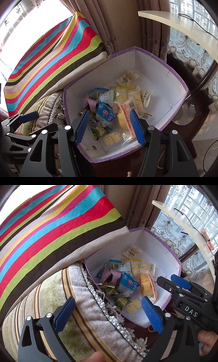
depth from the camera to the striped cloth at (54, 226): 22.3 cm.
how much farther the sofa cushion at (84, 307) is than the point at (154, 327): 4.4 cm.
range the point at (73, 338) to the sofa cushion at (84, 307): 4.7 cm.
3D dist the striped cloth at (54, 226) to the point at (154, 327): 37.6 cm.
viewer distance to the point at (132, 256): 36.4 cm.
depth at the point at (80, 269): 18.5 cm.
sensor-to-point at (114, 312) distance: 15.8 cm.
